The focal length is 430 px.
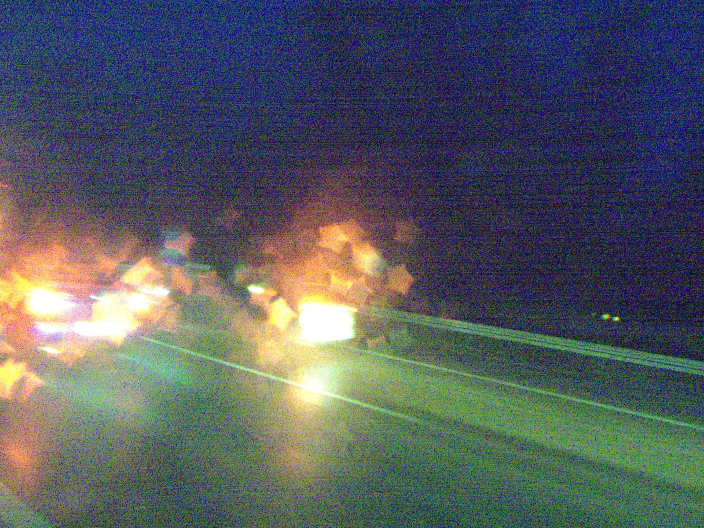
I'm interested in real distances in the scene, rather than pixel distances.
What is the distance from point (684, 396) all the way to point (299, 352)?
28.5 feet

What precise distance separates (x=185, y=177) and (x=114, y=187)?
17.1m

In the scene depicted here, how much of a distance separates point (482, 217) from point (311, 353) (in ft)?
43.7

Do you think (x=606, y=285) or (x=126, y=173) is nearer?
(x=606, y=285)

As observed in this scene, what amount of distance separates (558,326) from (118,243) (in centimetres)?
3019

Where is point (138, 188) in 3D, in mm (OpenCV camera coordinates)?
(-17237, -5854, 34370)

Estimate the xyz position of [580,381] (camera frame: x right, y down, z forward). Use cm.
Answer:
(549, 272, 1067)

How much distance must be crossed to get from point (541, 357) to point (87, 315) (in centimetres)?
1263

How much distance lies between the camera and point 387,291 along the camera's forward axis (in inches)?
863

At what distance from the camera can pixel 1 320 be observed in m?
4.57

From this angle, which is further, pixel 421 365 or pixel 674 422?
pixel 421 365

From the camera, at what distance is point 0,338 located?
4.66 m

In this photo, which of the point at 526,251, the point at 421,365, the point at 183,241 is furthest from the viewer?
the point at 183,241

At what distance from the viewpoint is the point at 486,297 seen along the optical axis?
20.9 meters

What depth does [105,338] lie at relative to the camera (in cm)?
420

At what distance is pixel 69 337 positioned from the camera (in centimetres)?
400

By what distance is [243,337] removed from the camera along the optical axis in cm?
836

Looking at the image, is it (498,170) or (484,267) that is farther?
(484,267)

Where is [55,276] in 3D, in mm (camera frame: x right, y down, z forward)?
(-3155, 132, 4468)

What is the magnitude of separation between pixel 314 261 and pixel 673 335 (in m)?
15.6

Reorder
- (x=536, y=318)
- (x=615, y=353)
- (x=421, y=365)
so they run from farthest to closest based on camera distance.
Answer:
(x=536, y=318), (x=615, y=353), (x=421, y=365)

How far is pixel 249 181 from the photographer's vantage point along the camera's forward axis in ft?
103

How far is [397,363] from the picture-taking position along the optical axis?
893 centimetres
